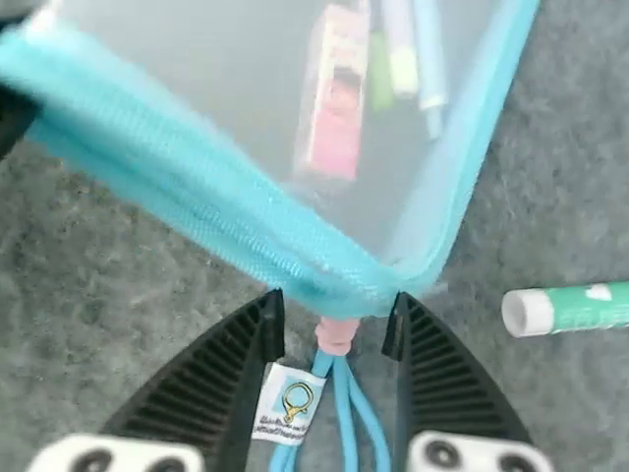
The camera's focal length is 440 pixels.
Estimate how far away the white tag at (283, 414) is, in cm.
17.6
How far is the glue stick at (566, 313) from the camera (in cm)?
18.2
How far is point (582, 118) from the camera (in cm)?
20.5
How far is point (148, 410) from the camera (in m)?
0.084
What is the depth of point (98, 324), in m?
0.174
